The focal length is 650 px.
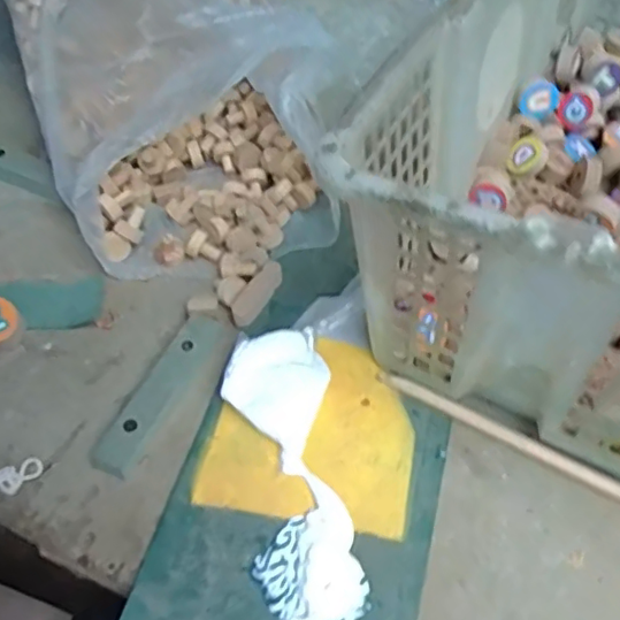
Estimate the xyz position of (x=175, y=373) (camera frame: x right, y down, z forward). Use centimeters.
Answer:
(-8.2, 3.9, 40.2)

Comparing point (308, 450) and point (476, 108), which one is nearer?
point (308, 450)

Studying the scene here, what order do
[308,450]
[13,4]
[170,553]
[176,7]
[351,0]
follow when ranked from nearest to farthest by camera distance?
[170,553], [308,450], [176,7], [13,4], [351,0]

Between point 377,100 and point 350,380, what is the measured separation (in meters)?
0.172

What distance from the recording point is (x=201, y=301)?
43.0 cm

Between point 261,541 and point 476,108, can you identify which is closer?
point 261,541

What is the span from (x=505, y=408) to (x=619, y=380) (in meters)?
0.098

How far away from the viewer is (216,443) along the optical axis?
0.386m

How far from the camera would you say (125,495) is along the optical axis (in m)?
0.369

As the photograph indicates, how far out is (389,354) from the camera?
1.287 ft

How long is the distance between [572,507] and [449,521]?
7.3cm

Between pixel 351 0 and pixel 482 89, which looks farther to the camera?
pixel 351 0

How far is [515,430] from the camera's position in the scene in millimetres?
390

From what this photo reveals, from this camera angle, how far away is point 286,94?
0.450 m

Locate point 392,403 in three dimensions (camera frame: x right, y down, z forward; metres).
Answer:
(0.052, 0.058, 0.401)

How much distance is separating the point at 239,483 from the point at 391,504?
0.088 m

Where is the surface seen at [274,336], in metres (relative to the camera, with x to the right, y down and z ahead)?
(-0.021, 0.017, 0.400)

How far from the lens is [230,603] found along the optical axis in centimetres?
33.3

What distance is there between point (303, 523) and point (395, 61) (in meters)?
0.248

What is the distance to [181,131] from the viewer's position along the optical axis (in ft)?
1.625

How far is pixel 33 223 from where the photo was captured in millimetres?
501

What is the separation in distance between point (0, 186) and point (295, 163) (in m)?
0.228

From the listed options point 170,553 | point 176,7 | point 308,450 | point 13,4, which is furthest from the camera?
point 13,4
